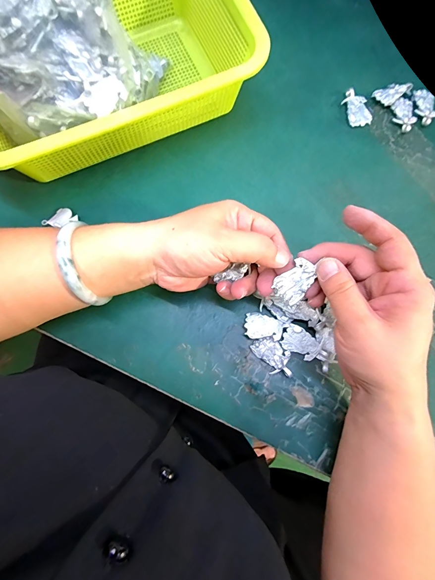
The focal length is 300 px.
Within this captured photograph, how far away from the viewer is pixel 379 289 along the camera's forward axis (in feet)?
0.660

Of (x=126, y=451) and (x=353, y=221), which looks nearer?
(x=126, y=451)

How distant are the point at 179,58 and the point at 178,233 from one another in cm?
25.9

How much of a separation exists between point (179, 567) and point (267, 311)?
0.185 m

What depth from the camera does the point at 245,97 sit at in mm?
330

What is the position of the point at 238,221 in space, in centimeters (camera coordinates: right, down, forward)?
(1.6, -5.1, 22.6)

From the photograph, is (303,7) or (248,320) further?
(303,7)

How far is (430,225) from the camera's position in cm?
29.9

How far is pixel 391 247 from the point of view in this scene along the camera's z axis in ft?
0.636

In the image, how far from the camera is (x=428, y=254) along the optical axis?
29.2cm

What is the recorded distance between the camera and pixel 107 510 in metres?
0.144

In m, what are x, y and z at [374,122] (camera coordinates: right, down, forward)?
(0.169, -0.181, 0.322)

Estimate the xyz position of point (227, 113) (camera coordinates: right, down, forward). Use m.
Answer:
(0.011, -0.188, 0.319)

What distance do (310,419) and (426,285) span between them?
0.144 meters

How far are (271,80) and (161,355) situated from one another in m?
0.323

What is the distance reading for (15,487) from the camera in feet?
0.450

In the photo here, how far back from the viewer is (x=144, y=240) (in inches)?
8.37

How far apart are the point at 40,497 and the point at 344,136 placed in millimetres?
383

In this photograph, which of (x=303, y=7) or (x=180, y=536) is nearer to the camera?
(x=180, y=536)

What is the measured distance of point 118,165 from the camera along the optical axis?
308mm

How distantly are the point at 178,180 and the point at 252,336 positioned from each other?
0.172 m

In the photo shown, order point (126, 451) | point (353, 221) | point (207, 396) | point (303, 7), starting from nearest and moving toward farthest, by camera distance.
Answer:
1. point (126, 451)
2. point (353, 221)
3. point (207, 396)
4. point (303, 7)

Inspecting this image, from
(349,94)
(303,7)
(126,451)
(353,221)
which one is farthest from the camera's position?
(303,7)
